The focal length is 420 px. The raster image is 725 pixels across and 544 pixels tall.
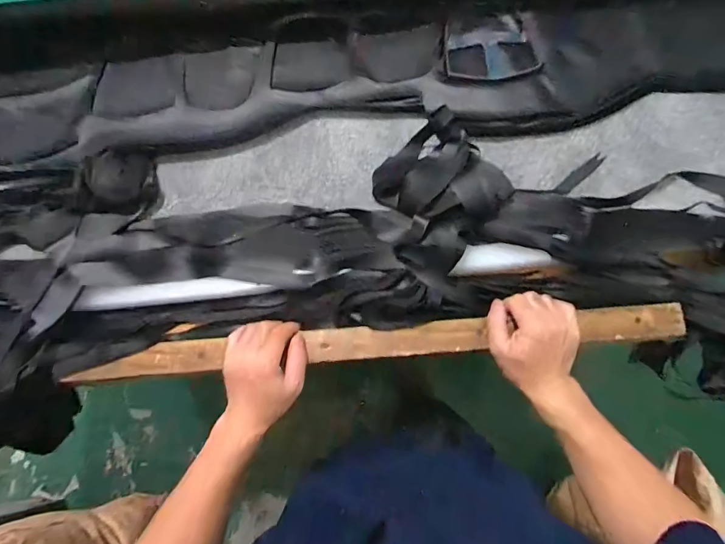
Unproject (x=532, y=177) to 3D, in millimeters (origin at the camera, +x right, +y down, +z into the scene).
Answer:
(232, -129, 576)

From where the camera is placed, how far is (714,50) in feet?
1.97

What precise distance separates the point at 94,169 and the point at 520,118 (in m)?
0.56

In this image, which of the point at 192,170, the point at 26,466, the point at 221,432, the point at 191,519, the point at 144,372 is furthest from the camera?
the point at 26,466

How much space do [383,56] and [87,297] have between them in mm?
514

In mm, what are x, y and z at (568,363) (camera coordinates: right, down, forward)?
(239, 106, 490)

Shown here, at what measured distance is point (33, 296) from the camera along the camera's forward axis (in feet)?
1.74

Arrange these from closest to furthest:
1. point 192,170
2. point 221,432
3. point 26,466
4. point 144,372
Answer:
point 221,432 → point 144,372 → point 192,170 → point 26,466

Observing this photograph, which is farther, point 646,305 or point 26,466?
point 26,466

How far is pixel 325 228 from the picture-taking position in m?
0.56

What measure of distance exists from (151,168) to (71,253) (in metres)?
0.15

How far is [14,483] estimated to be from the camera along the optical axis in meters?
1.43

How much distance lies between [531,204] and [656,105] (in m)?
0.26

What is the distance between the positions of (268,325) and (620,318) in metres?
0.42

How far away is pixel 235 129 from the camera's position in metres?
0.62

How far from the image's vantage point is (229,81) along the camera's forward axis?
629mm

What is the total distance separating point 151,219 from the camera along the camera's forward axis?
574mm

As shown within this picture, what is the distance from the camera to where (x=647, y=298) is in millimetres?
530

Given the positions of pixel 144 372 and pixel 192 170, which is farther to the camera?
pixel 192 170

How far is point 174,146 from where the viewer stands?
60.7 centimetres

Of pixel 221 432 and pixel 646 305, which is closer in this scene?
pixel 221 432

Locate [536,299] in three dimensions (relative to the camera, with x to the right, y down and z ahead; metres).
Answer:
(0.207, 0.032, 0.504)

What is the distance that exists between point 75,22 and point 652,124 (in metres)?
0.83
